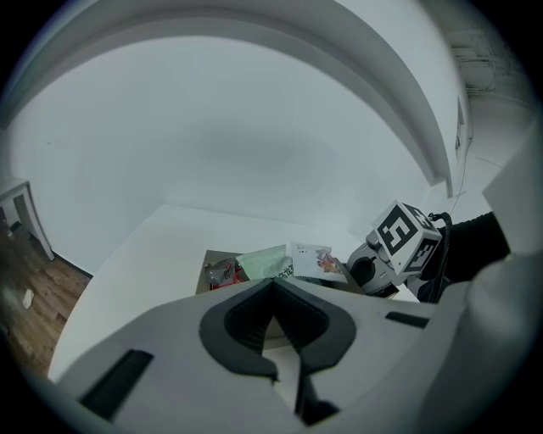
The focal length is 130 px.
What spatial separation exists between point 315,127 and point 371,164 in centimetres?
31.6

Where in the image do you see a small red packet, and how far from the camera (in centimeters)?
(222, 274), 13.1 centimeters

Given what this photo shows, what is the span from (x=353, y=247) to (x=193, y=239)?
546 millimetres

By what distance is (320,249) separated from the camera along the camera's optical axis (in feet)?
0.725

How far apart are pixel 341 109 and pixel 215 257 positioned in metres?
0.561

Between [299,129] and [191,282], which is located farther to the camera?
[299,129]

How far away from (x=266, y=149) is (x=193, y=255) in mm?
342

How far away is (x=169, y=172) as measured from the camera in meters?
0.325

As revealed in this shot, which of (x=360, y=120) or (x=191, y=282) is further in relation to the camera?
(x=360, y=120)

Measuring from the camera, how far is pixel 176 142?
0.961 ft

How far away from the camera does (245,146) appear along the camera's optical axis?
345 millimetres

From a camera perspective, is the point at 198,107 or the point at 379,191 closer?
the point at 198,107

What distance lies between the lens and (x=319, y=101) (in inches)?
12.37

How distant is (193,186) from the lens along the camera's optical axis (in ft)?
1.188

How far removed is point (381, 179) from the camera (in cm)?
50.0

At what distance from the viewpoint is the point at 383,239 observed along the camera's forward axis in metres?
0.150

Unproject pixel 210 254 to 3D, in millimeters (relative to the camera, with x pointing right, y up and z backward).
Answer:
(-84, -53, -164)

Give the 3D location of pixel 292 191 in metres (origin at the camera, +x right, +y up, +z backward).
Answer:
(0.073, 0.086, -0.443)
